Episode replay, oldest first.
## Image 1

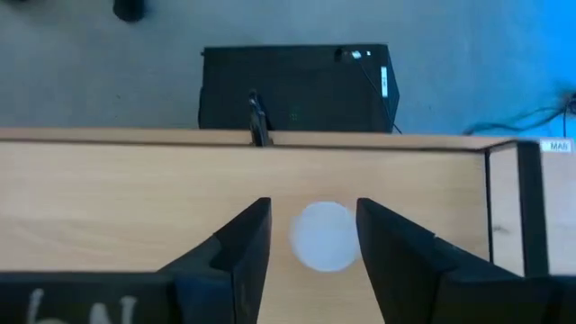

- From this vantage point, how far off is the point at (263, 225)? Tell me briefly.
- Roughly 3.3 in from the viewpoint.
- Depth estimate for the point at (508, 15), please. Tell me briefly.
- Maybe 47.7 in.
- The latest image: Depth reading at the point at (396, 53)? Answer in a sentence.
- The depth is 47.7 in.
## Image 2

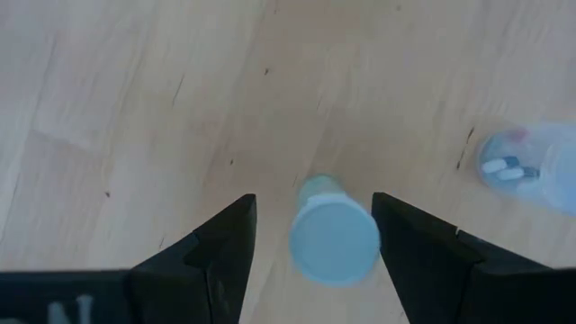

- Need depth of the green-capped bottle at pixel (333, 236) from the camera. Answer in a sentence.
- I'd say 3.3 in.
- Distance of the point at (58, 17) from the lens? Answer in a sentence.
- The point at (58, 17) sits about 5.6 in away.
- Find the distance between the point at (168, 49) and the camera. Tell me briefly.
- Close to 5.6 in.
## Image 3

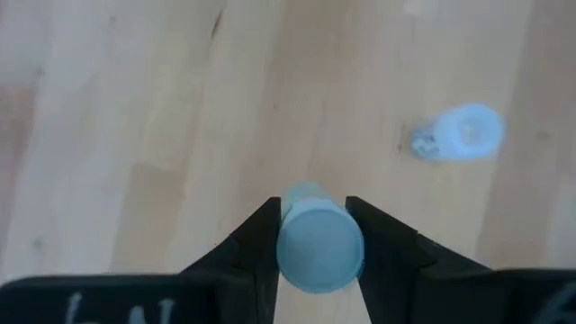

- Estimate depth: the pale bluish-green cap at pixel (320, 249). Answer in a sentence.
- That's 3.3 in.
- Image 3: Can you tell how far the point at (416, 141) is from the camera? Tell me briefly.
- Somewhere near 8.5 in.
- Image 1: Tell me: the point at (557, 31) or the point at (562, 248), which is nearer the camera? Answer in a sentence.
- Pretty sure it's the point at (562, 248).
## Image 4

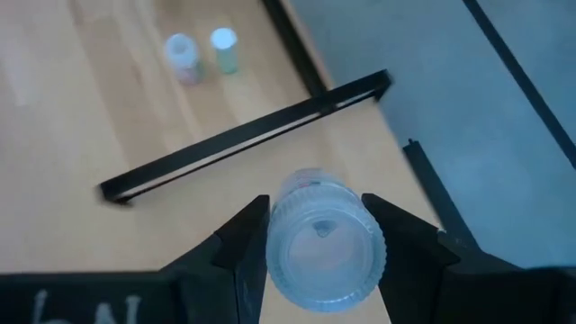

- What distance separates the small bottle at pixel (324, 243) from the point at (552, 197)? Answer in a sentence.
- It comes to 67.3 in.
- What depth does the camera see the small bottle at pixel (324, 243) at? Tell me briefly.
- Looks like 3.1 in.
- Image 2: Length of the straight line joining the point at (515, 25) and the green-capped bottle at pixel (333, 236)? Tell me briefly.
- Best guess: 5.3 in.
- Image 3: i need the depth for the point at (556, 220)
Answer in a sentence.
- It's roughly 8.5 in from the lens.
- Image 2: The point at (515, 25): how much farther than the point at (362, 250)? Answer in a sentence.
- It's 2.0 in deeper.
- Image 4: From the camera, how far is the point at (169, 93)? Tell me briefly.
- 14.8 in or so.
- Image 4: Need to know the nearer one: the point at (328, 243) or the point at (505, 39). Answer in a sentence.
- The closer one is the point at (328, 243).
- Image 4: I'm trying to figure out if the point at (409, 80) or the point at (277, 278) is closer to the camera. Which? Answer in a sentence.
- The point at (277, 278) is the nearer one.
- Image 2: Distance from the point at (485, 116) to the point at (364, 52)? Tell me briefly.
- Looks like 2.6 in.
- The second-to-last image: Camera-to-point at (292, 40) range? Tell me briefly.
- Roughly 9.1 in from the viewpoint.
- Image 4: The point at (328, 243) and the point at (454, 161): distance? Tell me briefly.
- Around 56.0 in.
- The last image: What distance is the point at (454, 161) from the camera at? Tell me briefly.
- Looks like 51.0 in.
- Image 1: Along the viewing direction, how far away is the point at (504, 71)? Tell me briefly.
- Depth: 46.4 in.
